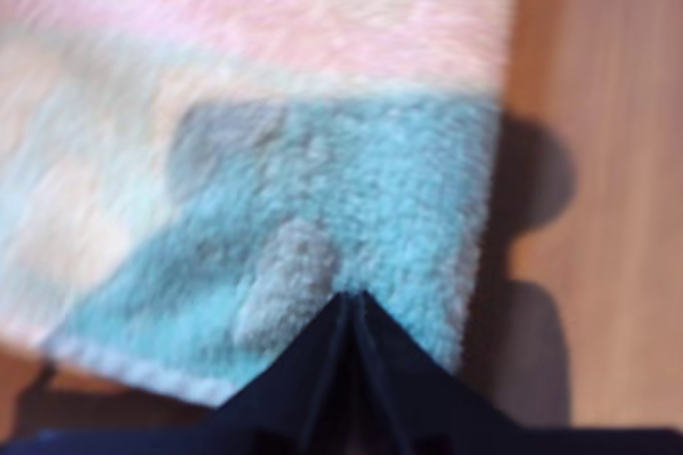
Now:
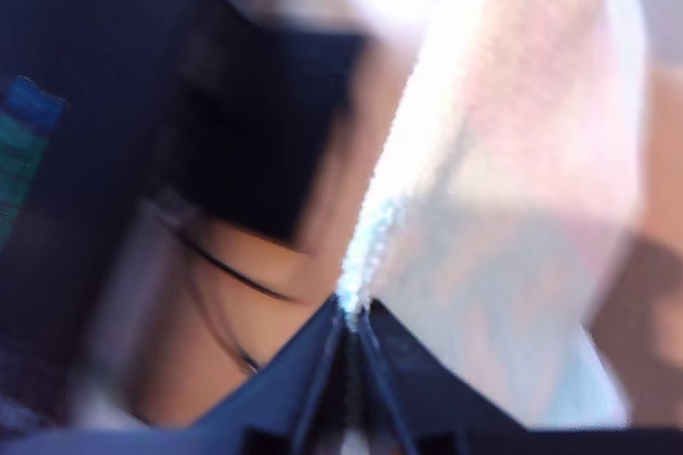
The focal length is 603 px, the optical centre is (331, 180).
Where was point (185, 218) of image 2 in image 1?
out of view
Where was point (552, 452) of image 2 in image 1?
on the gripper
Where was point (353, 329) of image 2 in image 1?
on the gripper
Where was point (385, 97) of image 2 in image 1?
out of view
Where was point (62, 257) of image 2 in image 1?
out of view
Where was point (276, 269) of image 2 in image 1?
out of view
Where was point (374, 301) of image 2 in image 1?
on the gripper
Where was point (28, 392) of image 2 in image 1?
out of view
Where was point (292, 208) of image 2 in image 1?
out of view
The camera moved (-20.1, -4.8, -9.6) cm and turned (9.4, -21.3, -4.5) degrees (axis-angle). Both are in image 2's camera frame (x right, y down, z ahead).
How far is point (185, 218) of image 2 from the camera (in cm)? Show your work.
Same point in image 1: out of view, so can't triangulate
Estimated depth ≈ 52.7 cm
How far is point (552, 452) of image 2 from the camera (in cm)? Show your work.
Same point in image 1: it moves with the camera, so can't triangulate
Estimated depth ≈ 5.5 cm
